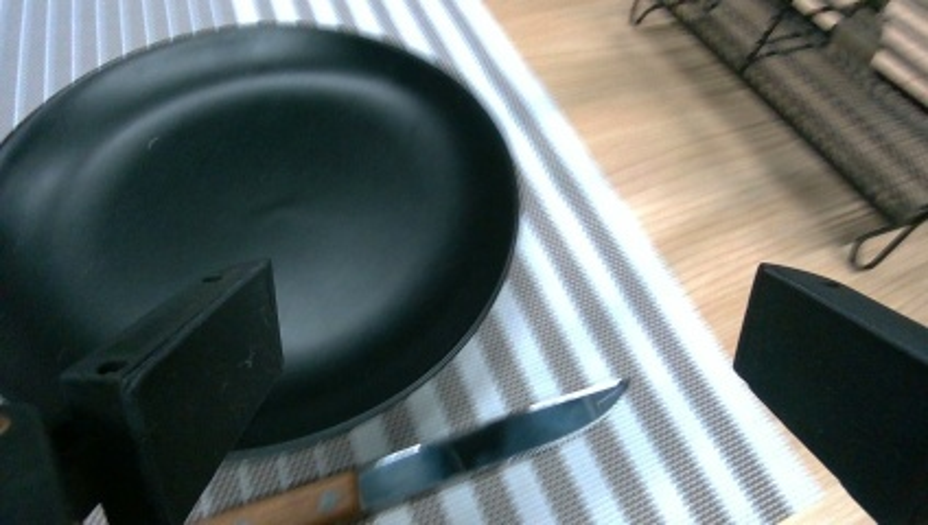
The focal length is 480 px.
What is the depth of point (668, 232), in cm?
22.5
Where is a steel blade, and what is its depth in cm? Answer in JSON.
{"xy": [414, 471], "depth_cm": 16.1}
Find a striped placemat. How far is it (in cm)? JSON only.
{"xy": [683, 460], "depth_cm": 17.2}
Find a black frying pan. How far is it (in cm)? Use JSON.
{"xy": [285, 145], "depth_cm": 22.9}
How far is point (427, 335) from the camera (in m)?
0.175
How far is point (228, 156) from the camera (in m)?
0.223
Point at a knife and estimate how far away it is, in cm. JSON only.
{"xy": [355, 493], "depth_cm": 15.1}
